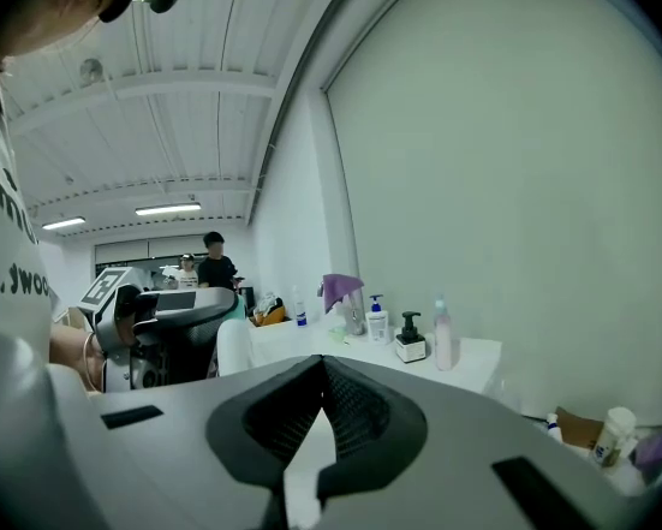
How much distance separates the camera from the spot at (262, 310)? around 218 centimetres
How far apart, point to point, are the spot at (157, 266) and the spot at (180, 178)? around 215 centimetres
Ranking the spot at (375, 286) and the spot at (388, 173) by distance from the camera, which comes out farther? the spot at (375, 286)
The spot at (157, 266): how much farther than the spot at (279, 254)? around 109 centimetres
